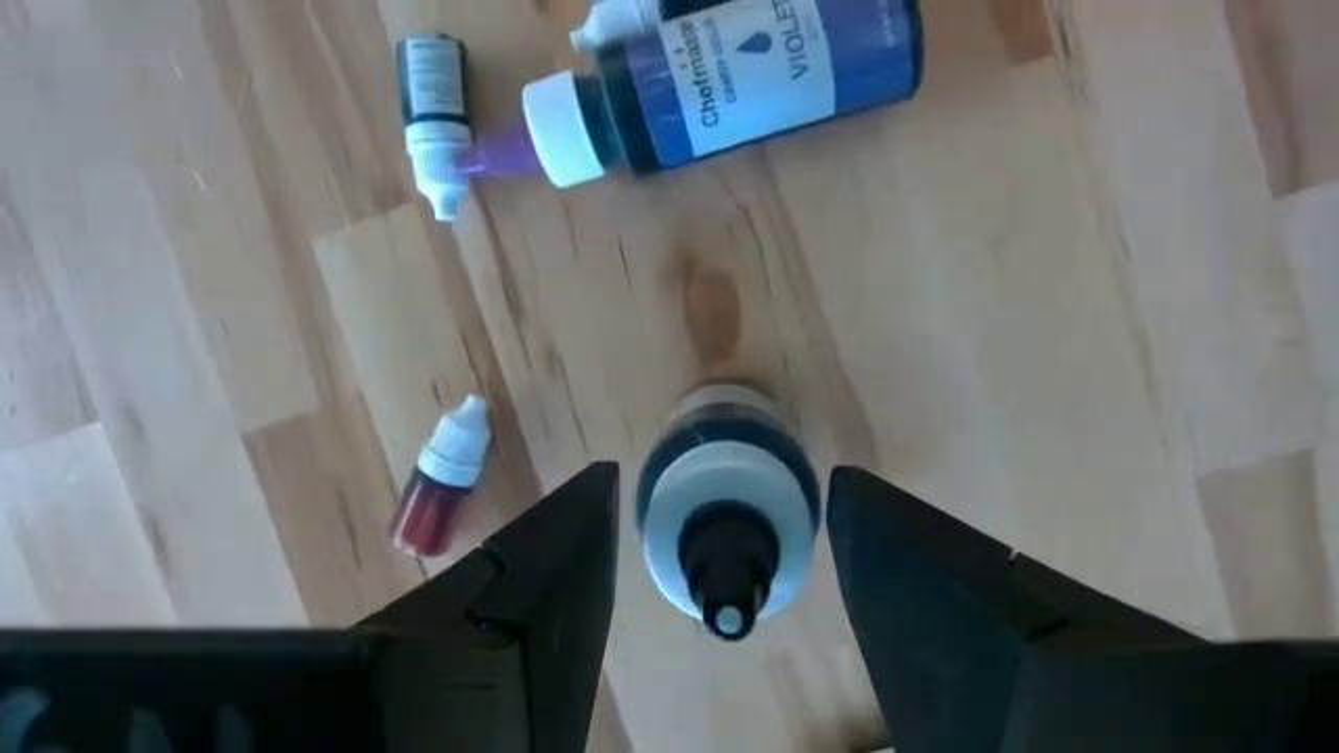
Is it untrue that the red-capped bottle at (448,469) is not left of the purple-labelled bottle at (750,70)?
yes
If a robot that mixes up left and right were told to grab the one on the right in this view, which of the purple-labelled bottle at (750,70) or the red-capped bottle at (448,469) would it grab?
the red-capped bottle
